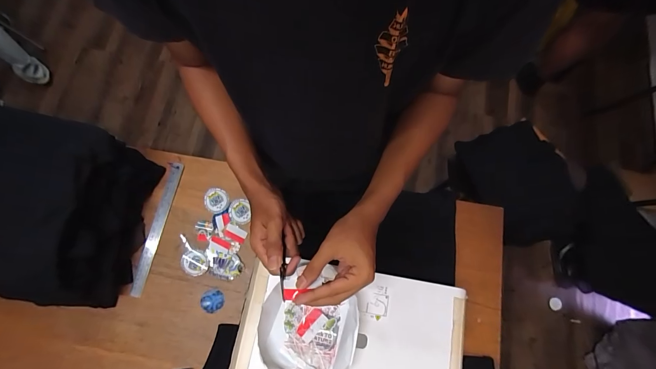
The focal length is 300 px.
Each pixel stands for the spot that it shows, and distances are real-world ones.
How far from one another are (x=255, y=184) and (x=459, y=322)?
448 mm

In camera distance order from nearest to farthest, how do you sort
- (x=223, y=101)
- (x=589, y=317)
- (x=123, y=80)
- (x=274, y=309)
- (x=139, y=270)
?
(x=223, y=101), (x=274, y=309), (x=139, y=270), (x=589, y=317), (x=123, y=80)

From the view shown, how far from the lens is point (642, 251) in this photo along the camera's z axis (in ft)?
3.941

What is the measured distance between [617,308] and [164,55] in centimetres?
275.9

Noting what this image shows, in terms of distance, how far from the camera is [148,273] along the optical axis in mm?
707

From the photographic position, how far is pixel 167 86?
174.1 centimetres

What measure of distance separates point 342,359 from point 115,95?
1924 mm

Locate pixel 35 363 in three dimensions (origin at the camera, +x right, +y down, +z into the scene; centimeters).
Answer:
(-65.3, 40.0, 66.7)

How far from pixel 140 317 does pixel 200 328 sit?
0.445 feet

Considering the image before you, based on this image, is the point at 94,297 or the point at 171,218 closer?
the point at 94,297

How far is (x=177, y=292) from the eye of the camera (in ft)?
2.298

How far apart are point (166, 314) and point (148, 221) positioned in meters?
0.224

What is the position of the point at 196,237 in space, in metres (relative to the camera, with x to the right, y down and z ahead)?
(-0.321, 0.130, 0.732)

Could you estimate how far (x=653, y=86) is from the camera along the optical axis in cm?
169.8

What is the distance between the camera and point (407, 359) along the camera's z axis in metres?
0.536

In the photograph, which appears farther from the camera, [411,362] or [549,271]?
[549,271]

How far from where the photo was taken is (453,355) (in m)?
0.538

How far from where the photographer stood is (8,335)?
2.303 ft

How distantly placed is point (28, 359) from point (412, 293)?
0.864 metres

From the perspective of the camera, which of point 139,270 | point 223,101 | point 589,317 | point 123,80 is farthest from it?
point 123,80

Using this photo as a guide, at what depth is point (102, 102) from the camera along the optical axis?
1.695 meters

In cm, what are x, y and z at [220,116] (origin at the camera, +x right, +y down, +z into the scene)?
(-16.3, -10.4, 45.6)

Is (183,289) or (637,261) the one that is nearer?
(183,289)
